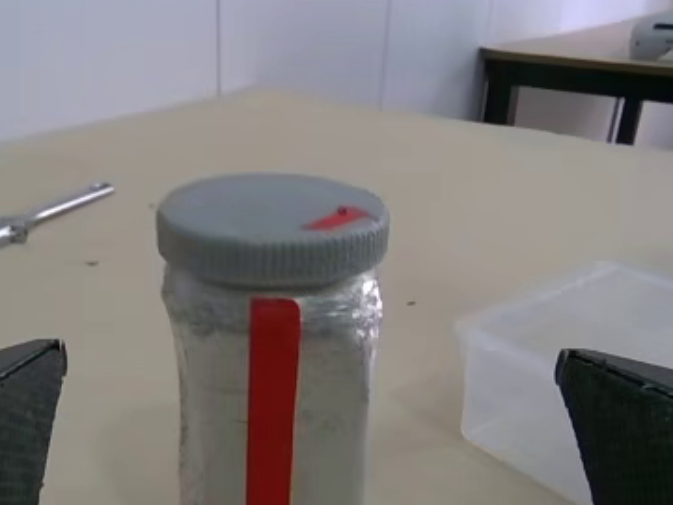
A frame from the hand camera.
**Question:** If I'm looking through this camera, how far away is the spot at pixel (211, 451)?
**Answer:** Around 15.6 cm.

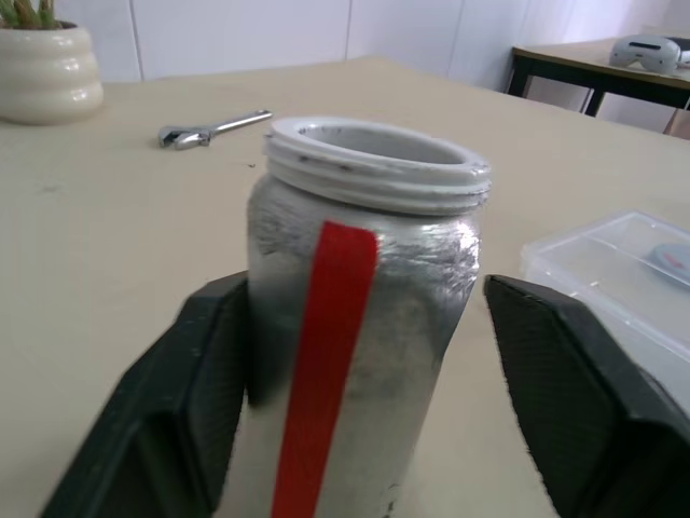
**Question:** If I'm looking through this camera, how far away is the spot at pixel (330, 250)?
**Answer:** Around 6.4 cm.

